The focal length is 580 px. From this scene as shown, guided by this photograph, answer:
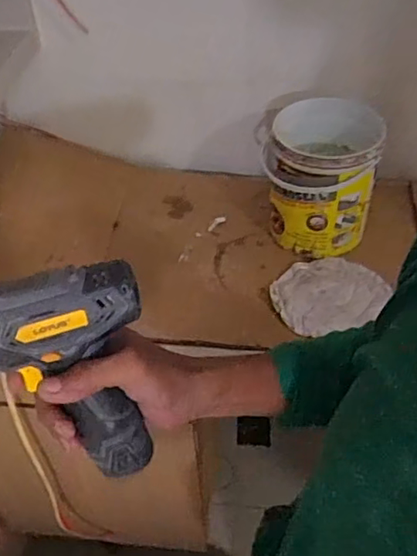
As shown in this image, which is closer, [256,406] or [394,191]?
[256,406]

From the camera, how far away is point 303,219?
94.2 cm

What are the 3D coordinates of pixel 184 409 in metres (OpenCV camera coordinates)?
(-0.020, 0.106, 0.461)

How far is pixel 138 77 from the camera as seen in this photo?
1078 millimetres

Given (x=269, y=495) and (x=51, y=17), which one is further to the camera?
(x=269, y=495)

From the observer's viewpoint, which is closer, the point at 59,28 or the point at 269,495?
the point at 59,28

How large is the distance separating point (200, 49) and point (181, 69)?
4.8 cm

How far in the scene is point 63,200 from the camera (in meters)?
1.02

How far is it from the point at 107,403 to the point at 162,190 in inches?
27.52

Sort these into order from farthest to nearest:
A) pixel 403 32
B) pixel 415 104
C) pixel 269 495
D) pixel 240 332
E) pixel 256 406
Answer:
pixel 269 495 → pixel 415 104 → pixel 403 32 → pixel 240 332 → pixel 256 406

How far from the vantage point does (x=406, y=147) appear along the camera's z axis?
112.5 cm

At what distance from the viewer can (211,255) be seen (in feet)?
3.29

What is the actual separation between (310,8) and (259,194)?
323 millimetres

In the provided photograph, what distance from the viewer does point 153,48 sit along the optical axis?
101.7cm

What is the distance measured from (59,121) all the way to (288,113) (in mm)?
491

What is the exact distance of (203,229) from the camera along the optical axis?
1.04 meters

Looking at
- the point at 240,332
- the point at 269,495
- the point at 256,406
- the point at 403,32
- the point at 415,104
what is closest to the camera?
the point at 256,406

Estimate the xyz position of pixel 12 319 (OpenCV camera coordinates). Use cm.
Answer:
(-13.2, 2.8, 38.5)

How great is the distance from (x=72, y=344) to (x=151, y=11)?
72.6 cm

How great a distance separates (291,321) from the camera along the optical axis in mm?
884

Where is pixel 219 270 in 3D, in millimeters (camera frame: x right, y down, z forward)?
(19, -12, 986)

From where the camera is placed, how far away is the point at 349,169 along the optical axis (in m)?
0.85

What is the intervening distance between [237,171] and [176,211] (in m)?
0.20
